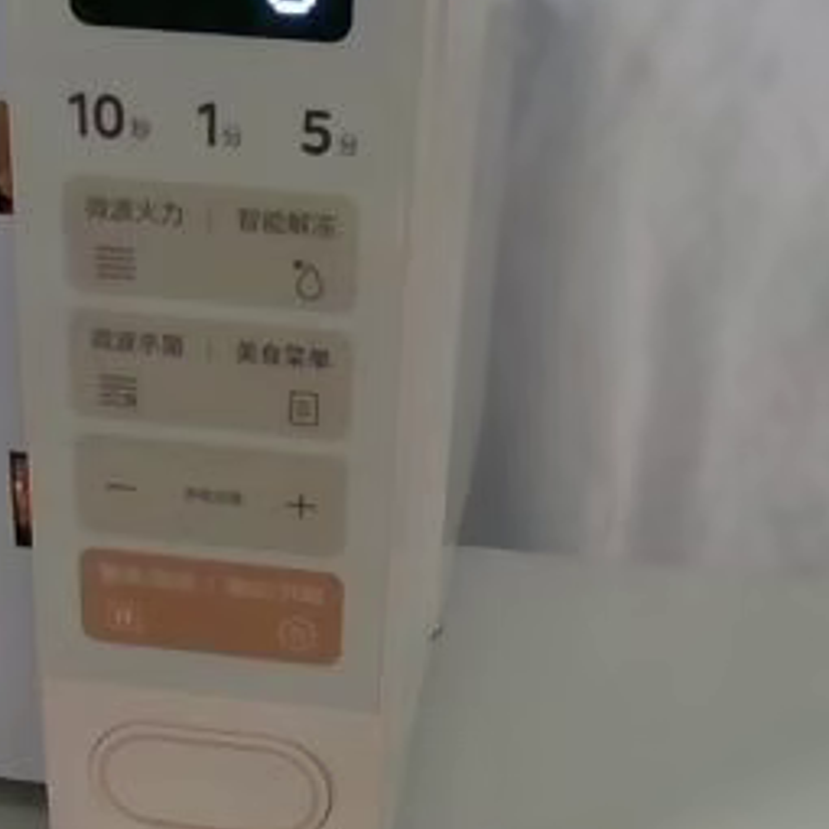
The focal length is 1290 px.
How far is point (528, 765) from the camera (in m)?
0.39
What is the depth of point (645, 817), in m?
0.37
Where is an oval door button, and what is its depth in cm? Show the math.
Location: (219, 778)
Opposite edges: (87, 770), (333, 794)
Size in the image = √((333 − 87)² + (794 − 770)²) = 247 px
Actual size ≈ 5.8 cm
Distance from the camera = focal length × actual size ÷ size in the image = 1290 × 5.8 ÷ 247 = 30.3 cm
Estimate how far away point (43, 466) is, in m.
0.27
